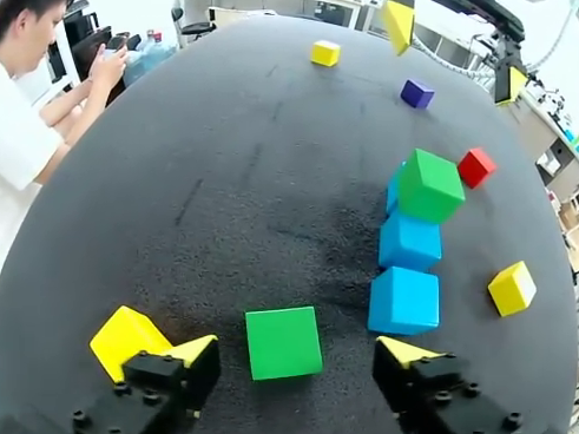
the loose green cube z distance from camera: 10.4 cm
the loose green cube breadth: 3.2 cm
